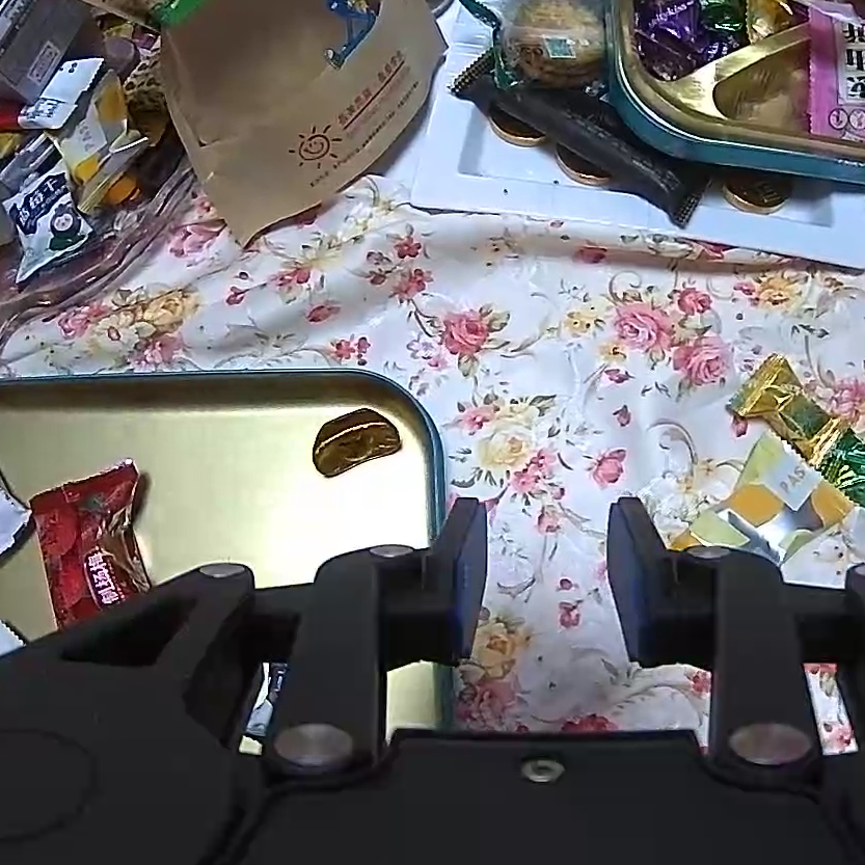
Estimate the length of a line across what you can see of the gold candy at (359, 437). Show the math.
True span ≈ 3.8 cm
Endpoints: (311, 456), (394, 424)
Span in pixels = √((394 - 311)² + (456 - 424)²) = 89 px
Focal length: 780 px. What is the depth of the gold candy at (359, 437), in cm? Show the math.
Distance from the camera = focal length × true span / span in pixels = 780 × 3.8 / 89 = 33.3 cm
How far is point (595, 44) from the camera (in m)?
0.359
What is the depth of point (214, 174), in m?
0.324
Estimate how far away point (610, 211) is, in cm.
35.3
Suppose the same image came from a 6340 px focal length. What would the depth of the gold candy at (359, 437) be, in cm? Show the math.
Distance from the camera = focal length × true span / span in pixels = 6340 × 3.8 / 89 = 270.7 cm
